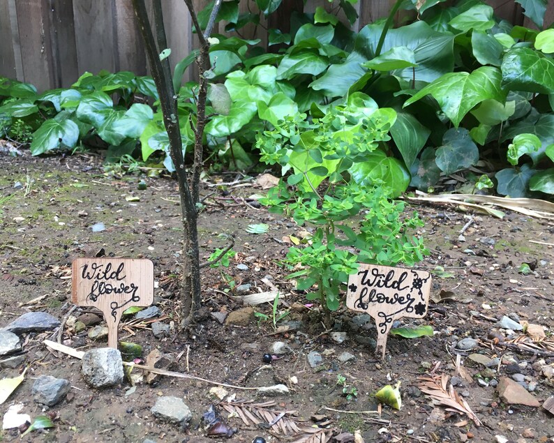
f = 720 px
**Question:** What's the actual width across the wooden stake seen at (112, 287) (millimeters)?
**Answer:** Roughly 60 mm.

**Question:** What's the actual width across the wooden garden marker seen at (388, 296) (millimeters)?
**Answer:** Roughly 61 mm.

**Question:** Decide: the green leafy plant seen at (340, 195) or the gray rock seen at (33, 323), larger in actual size.
**Answer:** The green leafy plant.

